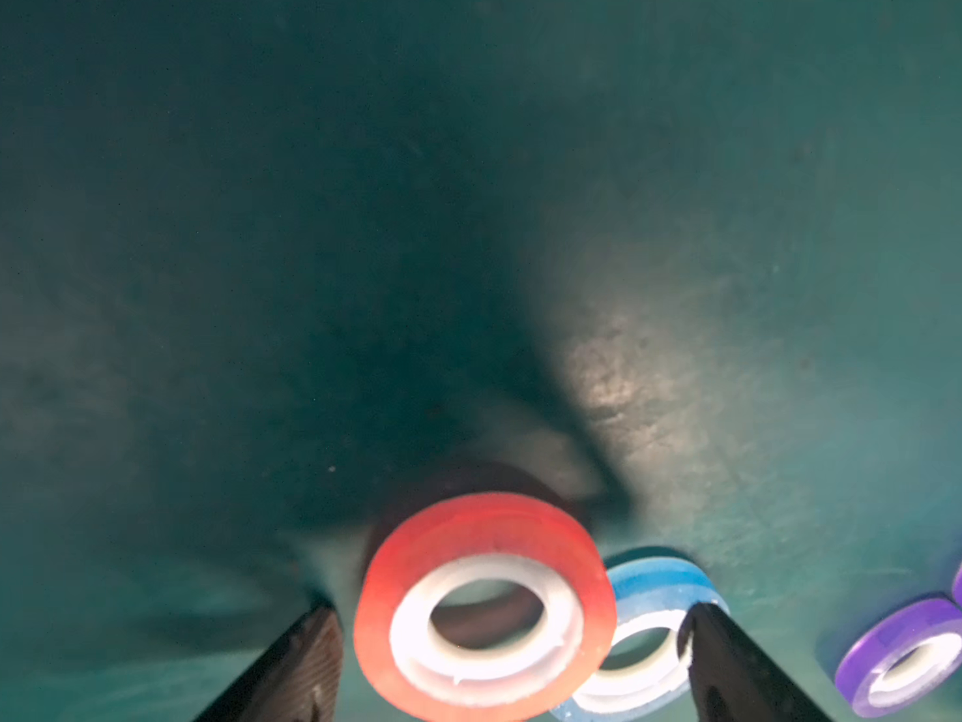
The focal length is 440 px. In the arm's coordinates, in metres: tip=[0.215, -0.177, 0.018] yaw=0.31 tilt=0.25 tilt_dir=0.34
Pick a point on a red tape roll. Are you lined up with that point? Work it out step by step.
Red tape roll: at (481, 535)
Spot straight below the gripper: (511, 579)
Offset right in the picture: about -0.007 m
Offset up in the picture: about 0.020 m
Picture right, in the arm's axes = (cos(yaw), sin(yaw)) = (cos(0.31), sin(0.31)) = (0.952, 0.305)
Picture up, in the arm's axes = (-sin(yaw), cos(yaw)) = (-0.305, 0.952)
Move = offset right * picture right + offset up * picture up = -0.007 * (0.952, 0.305) + 0.020 * (-0.305, 0.952) = (-0.013, 0.017) m
Target = tip + move = (0.215, -0.177) + (-0.013, 0.017) = (0.202, -0.160) m
Distance to move = sqrt((-0.013)^2 + 0.017^2) = 0.021 m
Lined up (within 0.02 m)? 0.021 >= 0.02, so no
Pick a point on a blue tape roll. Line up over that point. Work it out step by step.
Blue tape roll: at (660, 584)
Spot straight below the gripper: (511, 579)
Offset right in the picture: about 0.037 m
Offset up in the picture: about -0.009 m
Picture right, in the arm's axes = (cos(yaw), sin(yaw)) = (cos(0.31), sin(0.31)) = (0.952, 0.305)
Picture up, in the arm's axes = (-sin(yaw), cos(yaw)) = (-0.305, 0.952)
Move = offset right * picture right + offset up * picture up = 0.037 * (0.952, 0.305) + (-0.009) * (-0.305, 0.952) = (0.038, 0.003) m
Target = tip + move = (0.215, -0.177) + (0.038, 0.003) = (0.253, -0.174) m
Distance to move = sqrt(0.038^2 + 0.003^2) = 0.038 m
Already lined up (within 0.02 m)? 0.038 >= 0.02, so no
